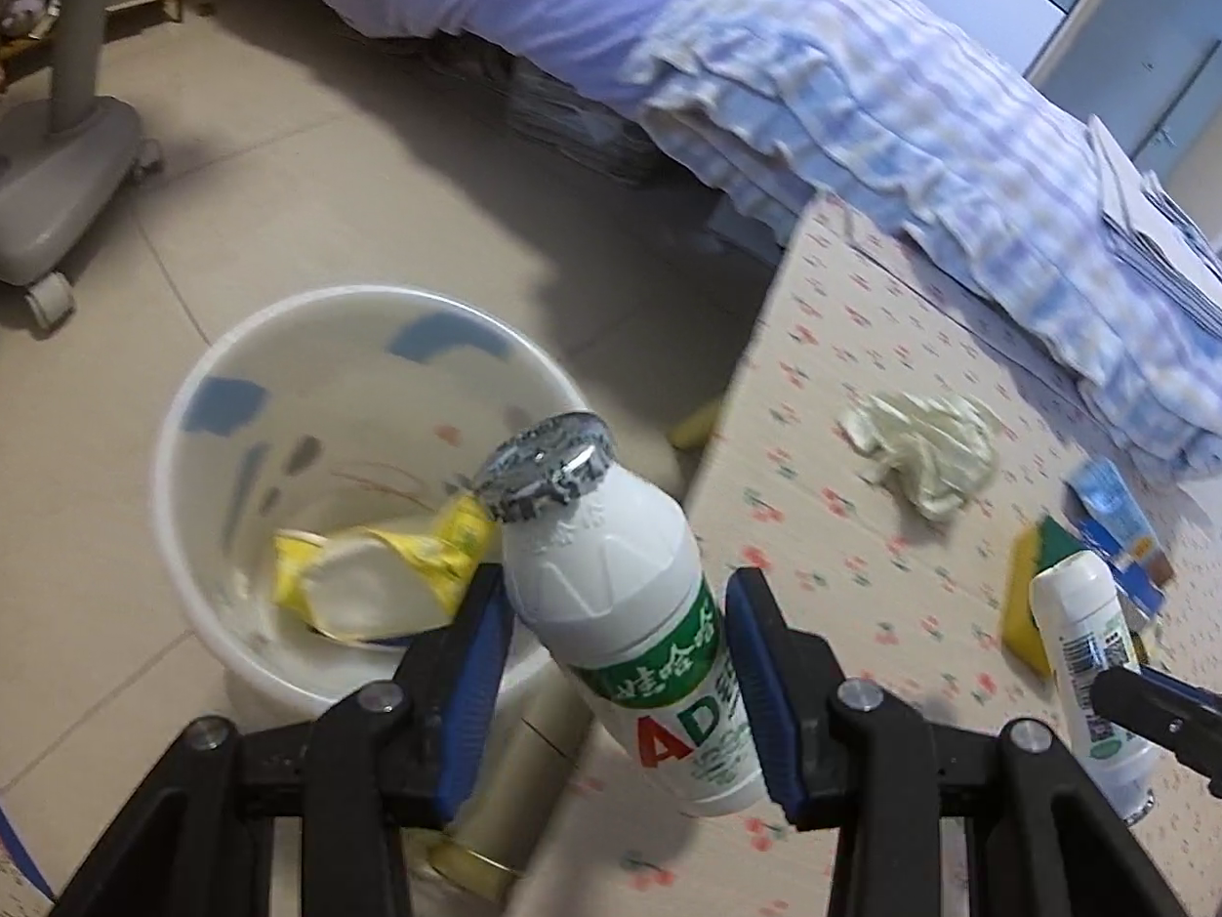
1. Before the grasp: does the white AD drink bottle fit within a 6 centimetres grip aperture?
yep
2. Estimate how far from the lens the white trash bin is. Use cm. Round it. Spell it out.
nineteen centimetres
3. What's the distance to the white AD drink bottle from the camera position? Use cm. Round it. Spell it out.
nine centimetres
